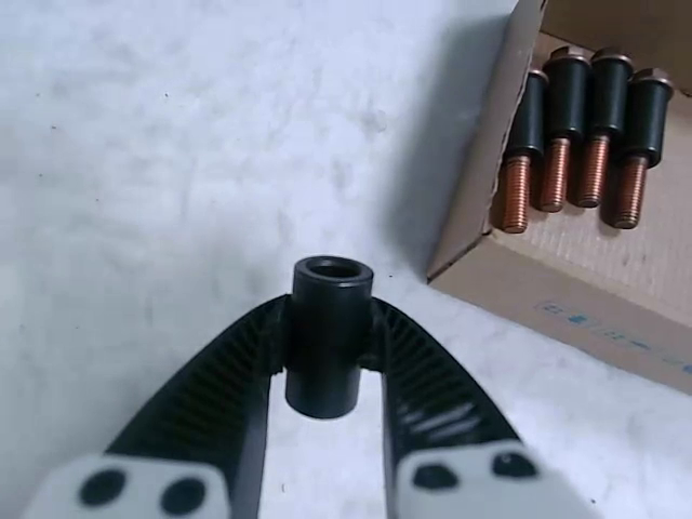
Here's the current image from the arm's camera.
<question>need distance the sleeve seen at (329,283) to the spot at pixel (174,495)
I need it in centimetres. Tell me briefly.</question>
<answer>Close to 5.5 centimetres.</answer>
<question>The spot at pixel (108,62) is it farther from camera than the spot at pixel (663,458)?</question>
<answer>yes</answer>
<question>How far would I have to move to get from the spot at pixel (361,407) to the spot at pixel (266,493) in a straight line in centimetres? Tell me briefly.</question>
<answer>Best guess: 4.0 centimetres.</answer>
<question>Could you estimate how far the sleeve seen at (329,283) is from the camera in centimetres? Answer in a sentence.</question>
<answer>I'd estimate 11.6 centimetres.</answer>
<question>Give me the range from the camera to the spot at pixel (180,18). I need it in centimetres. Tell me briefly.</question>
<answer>22.5 centimetres.</answer>
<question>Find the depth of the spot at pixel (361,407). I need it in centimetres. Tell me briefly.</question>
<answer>Approximately 16.8 centimetres.</answer>
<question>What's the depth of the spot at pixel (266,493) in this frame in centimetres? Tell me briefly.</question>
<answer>15.3 centimetres or so.</answer>
